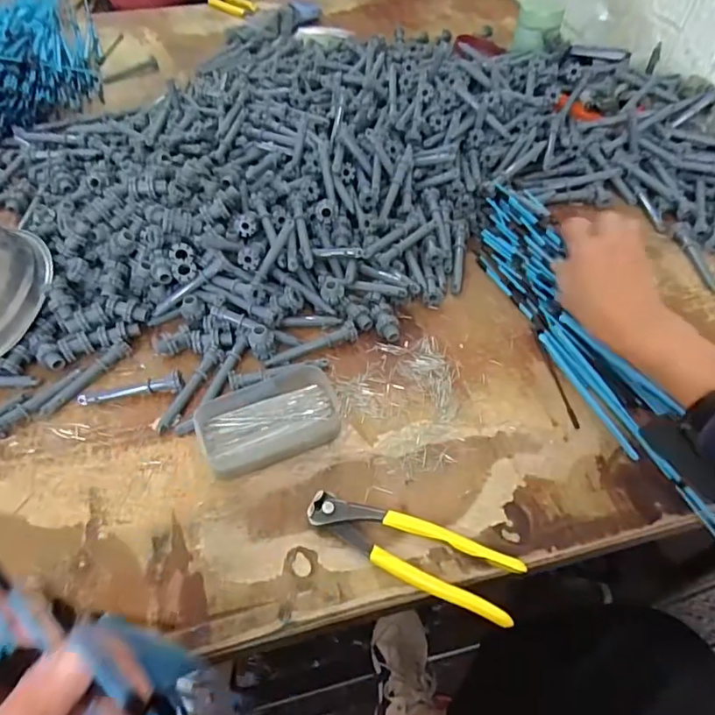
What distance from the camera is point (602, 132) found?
701mm

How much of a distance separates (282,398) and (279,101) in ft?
1.479

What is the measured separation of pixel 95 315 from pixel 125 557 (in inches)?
9.60

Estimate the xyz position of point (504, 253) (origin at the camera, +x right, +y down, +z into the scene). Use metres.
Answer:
(0.166, -0.117, 0.584)

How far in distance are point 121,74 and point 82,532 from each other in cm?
82.6

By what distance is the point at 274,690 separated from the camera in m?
0.995

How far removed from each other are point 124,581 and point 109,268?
31.2 centimetres

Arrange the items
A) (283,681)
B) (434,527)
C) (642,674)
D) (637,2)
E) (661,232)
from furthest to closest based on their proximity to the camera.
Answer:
(283,681), (637,2), (661,232), (642,674), (434,527)

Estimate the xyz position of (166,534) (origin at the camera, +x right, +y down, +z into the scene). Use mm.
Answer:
(-152, 141, 411)

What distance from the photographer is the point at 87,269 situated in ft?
1.730

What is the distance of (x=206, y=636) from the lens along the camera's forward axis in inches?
14.49

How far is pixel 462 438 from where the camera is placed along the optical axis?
46.1 cm

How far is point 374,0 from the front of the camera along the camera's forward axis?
3.672 ft

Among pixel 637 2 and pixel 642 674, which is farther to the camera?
pixel 637 2

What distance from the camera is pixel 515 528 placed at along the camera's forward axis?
410 millimetres

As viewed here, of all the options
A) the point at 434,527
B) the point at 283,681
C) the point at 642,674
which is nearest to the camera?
the point at 434,527

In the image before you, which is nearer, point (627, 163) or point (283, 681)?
point (627, 163)

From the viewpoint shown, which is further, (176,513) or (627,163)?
(627,163)

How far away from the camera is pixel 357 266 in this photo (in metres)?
0.569

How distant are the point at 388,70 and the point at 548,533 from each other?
2.150ft

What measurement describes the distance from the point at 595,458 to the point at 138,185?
538mm

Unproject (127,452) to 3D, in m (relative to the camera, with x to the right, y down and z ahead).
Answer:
(-0.203, 0.084, 0.456)

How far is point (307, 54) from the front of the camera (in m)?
0.805
